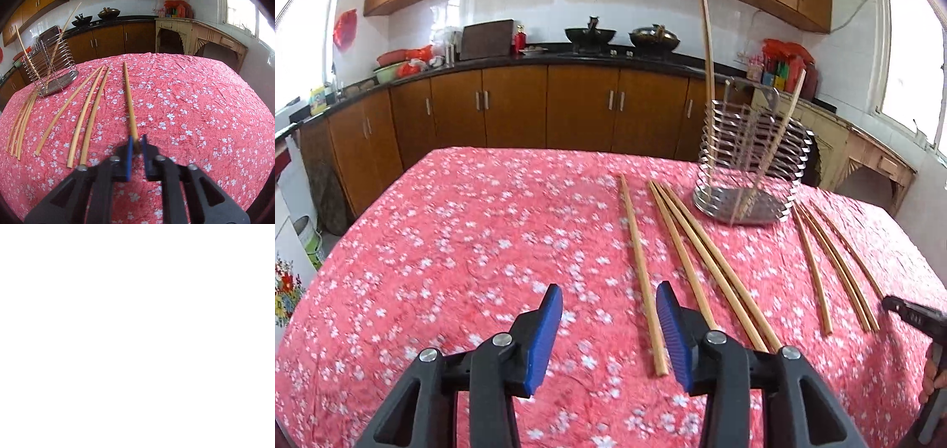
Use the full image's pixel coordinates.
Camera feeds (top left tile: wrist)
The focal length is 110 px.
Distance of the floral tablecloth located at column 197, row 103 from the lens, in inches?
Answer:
6.7 inches
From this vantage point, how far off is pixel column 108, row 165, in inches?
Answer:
2.7 inches
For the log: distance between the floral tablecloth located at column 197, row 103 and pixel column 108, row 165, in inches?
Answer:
6.9 inches
